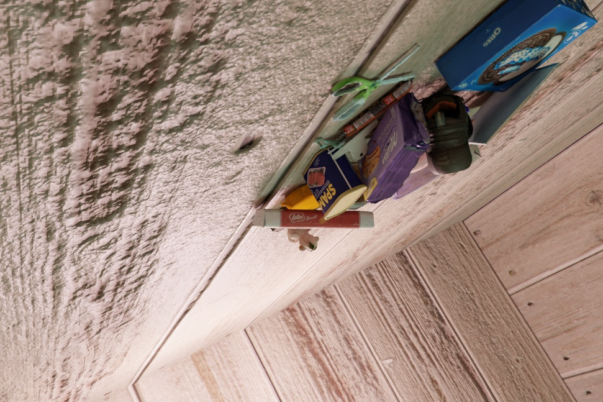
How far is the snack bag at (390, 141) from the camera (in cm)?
95.4
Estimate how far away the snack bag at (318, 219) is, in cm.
109.9
